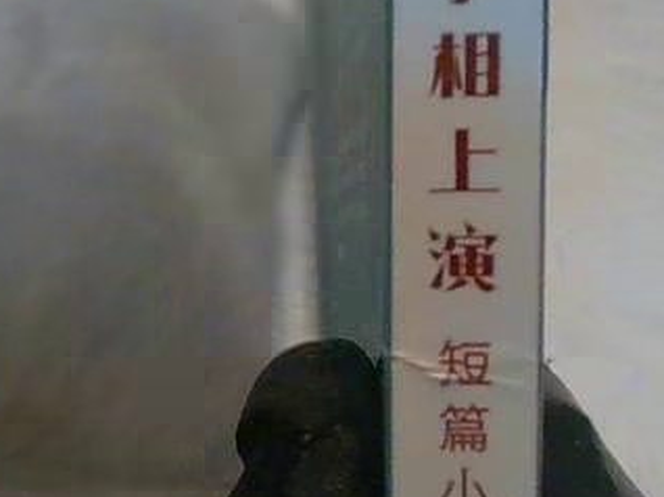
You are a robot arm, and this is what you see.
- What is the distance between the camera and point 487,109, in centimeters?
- Around 6.2 centimetres.
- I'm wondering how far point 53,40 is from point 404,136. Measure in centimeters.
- Estimated: 36.6 centimetres.
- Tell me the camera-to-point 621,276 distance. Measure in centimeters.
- It's about 43.0 centimetres away.
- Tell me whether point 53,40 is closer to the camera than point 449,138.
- No.
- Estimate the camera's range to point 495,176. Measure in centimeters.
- 6.2 centimetres.
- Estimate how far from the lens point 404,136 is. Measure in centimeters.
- I'd estimate 6.3 centimetres.
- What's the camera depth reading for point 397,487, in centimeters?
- That's 5.9 centimetres.
